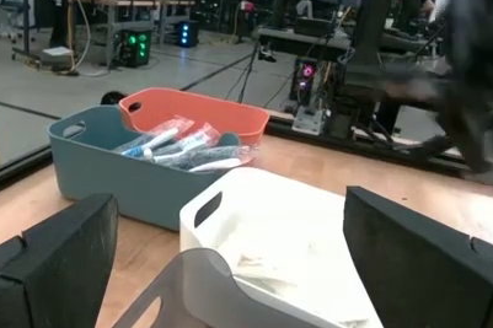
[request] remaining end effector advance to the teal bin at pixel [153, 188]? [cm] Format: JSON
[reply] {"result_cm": 25.2}
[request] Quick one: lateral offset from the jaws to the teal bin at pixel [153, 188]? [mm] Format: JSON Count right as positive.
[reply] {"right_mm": -50}
